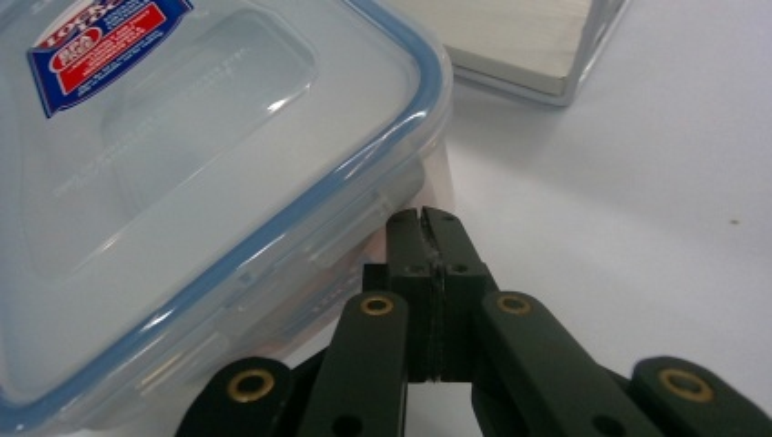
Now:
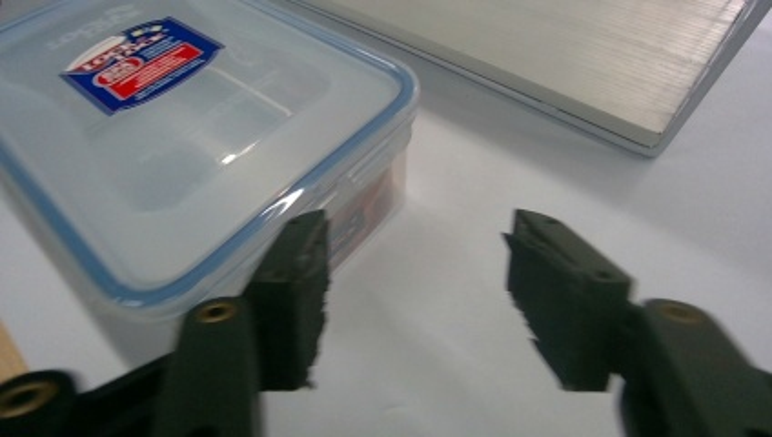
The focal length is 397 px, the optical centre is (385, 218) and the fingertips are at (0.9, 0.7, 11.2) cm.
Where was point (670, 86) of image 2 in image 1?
[578, 19]
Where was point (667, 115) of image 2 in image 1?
[571, 55]
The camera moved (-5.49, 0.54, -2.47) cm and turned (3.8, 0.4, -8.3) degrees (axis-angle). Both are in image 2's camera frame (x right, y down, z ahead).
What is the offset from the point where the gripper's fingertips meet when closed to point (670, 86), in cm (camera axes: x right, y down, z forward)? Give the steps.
In image 1: (578, 19)
Lens distortion: small
With the camera's turn undone = (578, 19) rotated by (-3.8, -0.4, 8.3) degrees = (593, 80)
Shift in x = 593 − 670 = -77 px
Pixels from centre = 593 − 385 = 208 px
Depth = (focal length × move right − pixels from centre × move ahead) / shift = (397 × (-5.49) − 208 × (-2.47)) / (-77) = (-2179.53 − (-513.76)) / (-77) = -1665.77 / (-77) = 21.6 cm
Right of the camera ≈ 15.7 cm
Down from the camera ≈ -7.3 cm
Offset = (right, down, depth) − fingertips = (15.7, -7.3, 21.6) − (0.9, 0.7, 11.2) = (14.8, -8.0, 10.4) cm
If I closed now, would that point be between the fingertips? no
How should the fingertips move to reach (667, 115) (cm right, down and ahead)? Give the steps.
In image 1: (571, 55)
Lens distortion: small
With the camera's turn undone = (571, 55) rotated by (-3.8, -0.4, 8.3) degrees = (583, 113)
Shift in x = 583 − 667 = -84 px
Pixels from centre = 583 − 385 = 198 px
Depth = (focal length × move right − pixels from centre × move ahead) / shift = (397 × (-5.49) − 198 × (-2.47)) / (-84) = (-2179.53 − (-489.06)) / (-84) = -1690.47 / (-84) = 20.1 cm
Right of the camera = (x − centre x) × depth / focal length = (667 − 385) × 20.1 / 397 = 14.3 cm
Down from the camera = (y − centre y) × depth / focal length = (115 − 218) × 20.1 / 397 = -5.2 cm
Offset = (right, down, depth) − fingertips = (14.3, -5.2, 20.1) − (0.9, 0.7, 11.2) = (13.4, -5.9, 8.9) cm
If I closed now, would that point be between the fingertips? no
